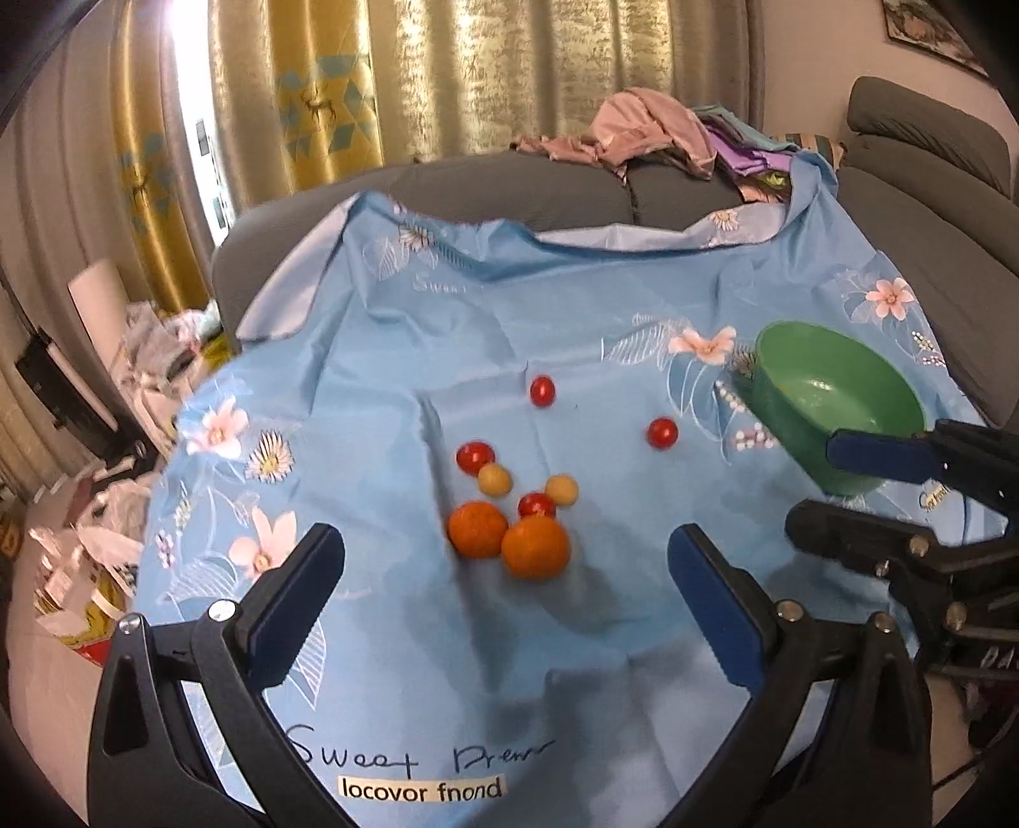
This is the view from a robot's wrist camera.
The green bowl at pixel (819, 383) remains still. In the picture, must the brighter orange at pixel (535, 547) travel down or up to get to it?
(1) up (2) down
1
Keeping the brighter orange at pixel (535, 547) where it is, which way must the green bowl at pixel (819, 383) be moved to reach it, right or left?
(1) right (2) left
2
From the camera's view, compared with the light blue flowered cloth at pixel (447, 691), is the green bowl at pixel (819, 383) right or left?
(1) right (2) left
1
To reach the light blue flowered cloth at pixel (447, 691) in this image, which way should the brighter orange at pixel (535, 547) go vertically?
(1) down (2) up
1
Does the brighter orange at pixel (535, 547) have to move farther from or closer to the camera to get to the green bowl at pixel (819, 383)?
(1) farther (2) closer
1
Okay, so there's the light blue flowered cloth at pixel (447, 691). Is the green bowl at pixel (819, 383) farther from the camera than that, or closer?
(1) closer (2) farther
2
